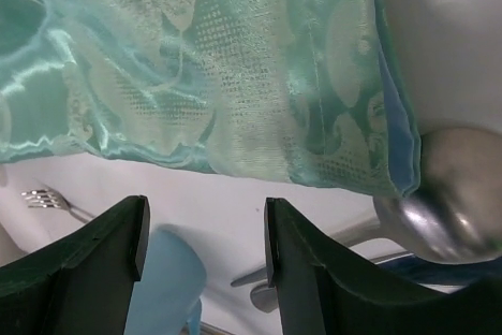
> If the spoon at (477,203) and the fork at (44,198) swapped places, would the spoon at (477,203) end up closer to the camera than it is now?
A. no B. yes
A
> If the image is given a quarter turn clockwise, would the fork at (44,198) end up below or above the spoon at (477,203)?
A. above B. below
A
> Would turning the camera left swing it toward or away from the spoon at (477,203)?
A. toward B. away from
B
